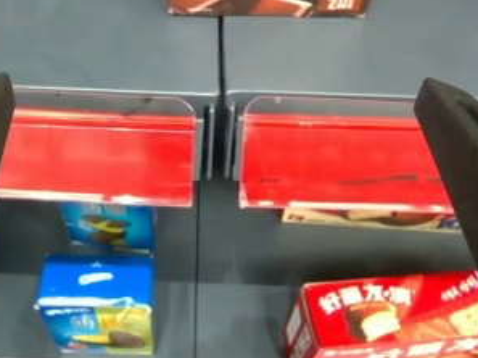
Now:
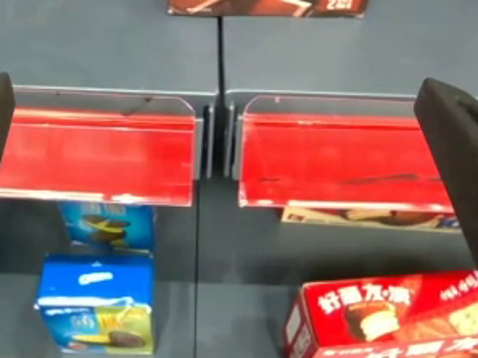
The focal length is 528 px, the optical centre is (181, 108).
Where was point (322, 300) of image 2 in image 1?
[323, 301]
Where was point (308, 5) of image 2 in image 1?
[308, 5]
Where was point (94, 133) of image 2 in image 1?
[93, 133]
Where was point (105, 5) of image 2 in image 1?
[105, 5]
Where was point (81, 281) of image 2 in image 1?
[81, 281]
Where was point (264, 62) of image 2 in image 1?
[265, 62]
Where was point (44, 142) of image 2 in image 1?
[43, 143]
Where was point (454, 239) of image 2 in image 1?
[455, 239]
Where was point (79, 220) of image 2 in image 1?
[79, 220]
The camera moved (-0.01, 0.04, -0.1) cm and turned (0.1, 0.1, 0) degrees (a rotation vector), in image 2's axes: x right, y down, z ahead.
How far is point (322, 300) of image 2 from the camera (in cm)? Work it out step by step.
In image 1: (323, 301)
Lens distortion: small
Corrected for the turn = (323, 301) rotated by (-0.1, -0.1, 0) degrees = (322, 302)
Parallax in y = 302 - 300 = 2 px, too small to triangulate
Depth by eye ~ 48.5 cm
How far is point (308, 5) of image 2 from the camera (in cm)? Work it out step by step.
In image 1: (308, 5)
Lens distortion: small
Corrected for the turn = (308, 5) rotated by (-0.1, -0.1, 0) degrees = (307, 6)
Parallax in x = 307 - 308 = -1 px, too small to triangulate
Depth by eye ~ 24.4 cm
